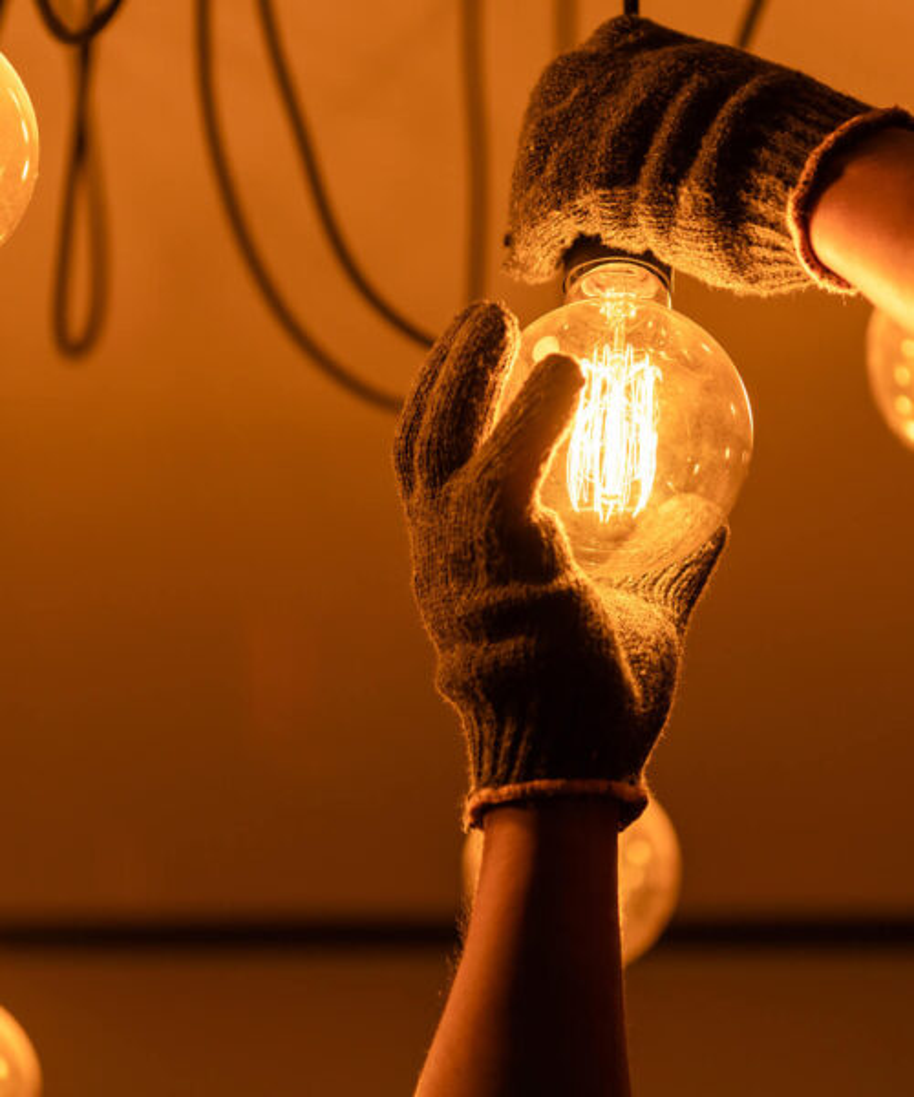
**Question:** Judging by the image, how wide do you think the bulb glass envelope at (x=640, y=426) is?
A: 4.0 in
B: 2.7 in
C: 5.9 in
**Answer:** A

**Question:** Judging by the image, how wide do you think the gray knit glove at (x=527, y=585) is?
A: 9.4 in
B: 19.0 in
C: 2.3 in
D: 4.7 in
**Answer:** D

**Question:** what length is the glove cuff at (x=554, y=788)
A: 2.7 in
B: 5.4 in
**Answer:** A

**Question:** Depth of the gray knit glove at (x=527, y=585) from the viewer?
A: 46.2 in
B: 17.4 in
C: 28.4 in
D: 10.7 in
**Answer:** C

**Question:** Roughly how long would you say the gray knit glove at (x=527, y=585) is?
A: 13.1 in
B: 4.8 in
C: 7.9 in
**Answer:** C

**Question:** How far is it from the gray knit glove at (x=527, y=585) over to the glove cuff at (x=554, y=788)?
A: 5.5 in
B: 3.0 in
**Answer:** B

